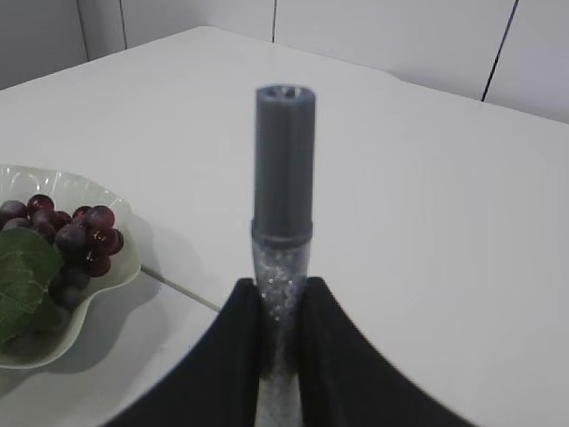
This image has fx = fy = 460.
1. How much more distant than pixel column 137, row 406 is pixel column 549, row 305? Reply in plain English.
The gap is 318 millimetres.
